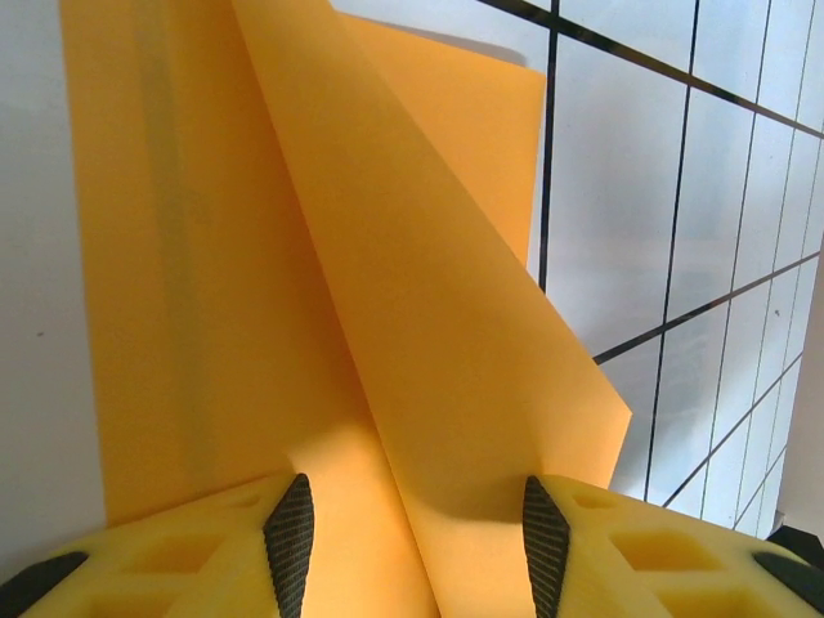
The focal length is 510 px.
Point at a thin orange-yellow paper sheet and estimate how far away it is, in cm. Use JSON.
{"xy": [273, 321], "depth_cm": 8.7}
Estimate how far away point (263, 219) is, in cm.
8.3
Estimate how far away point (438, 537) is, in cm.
11.1
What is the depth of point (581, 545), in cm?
6.8
